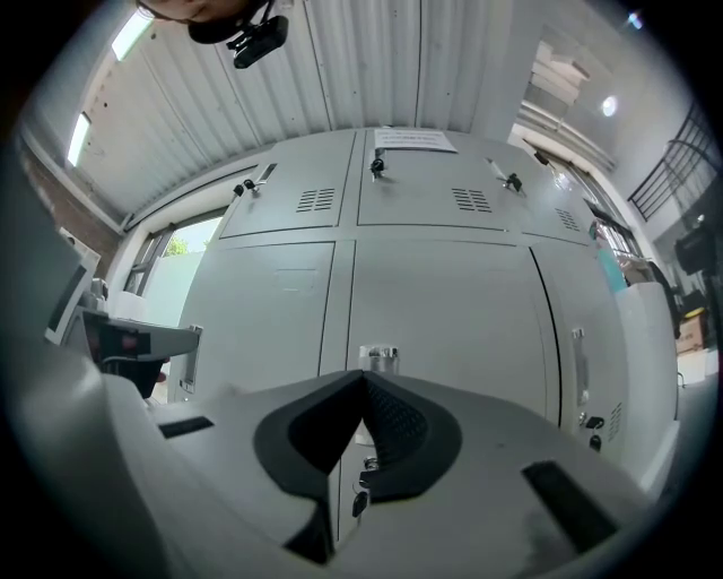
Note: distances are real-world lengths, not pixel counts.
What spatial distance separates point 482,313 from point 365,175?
325 mm

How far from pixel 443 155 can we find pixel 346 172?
9.75 inches

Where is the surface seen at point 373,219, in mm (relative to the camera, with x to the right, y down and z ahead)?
(18, -104, 262)

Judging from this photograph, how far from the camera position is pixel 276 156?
41.3 cm

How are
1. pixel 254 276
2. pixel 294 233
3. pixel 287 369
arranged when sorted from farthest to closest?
pixel 294 233
pixel 254 276
pixel 287 369

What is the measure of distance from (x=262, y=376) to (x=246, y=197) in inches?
15.40

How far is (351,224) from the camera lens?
261 millimetres

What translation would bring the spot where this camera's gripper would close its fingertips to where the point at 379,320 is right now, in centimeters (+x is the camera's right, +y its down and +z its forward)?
(2.7, -1.1, 9.2)

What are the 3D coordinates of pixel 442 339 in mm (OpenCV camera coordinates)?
(93, 63, 182)

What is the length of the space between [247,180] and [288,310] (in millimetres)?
330

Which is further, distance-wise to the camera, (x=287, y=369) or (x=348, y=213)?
(x=348, y=213)

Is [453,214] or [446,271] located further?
[453,214]

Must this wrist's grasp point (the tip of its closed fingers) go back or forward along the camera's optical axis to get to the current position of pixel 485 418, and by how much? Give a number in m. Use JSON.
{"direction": "back", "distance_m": 0.060}

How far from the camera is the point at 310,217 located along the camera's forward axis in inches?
10.94

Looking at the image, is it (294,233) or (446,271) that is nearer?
(446,271)

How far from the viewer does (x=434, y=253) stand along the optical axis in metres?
0.228

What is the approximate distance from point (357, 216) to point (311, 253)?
97 millimetres

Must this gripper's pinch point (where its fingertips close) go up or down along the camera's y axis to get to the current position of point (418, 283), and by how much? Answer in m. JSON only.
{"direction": "up", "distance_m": 0.055}

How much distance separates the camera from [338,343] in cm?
19.2

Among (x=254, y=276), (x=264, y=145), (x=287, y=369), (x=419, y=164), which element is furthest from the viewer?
(x=264, y=145)

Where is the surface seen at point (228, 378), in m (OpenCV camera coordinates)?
(-0.183, 0.128, 0.181)

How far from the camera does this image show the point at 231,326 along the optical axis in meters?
0.211

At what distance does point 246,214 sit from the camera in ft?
1.008

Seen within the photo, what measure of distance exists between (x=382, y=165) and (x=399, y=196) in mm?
75

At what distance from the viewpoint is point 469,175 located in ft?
0.982

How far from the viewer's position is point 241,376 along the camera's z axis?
182mm

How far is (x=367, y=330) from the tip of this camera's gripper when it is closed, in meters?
0.089
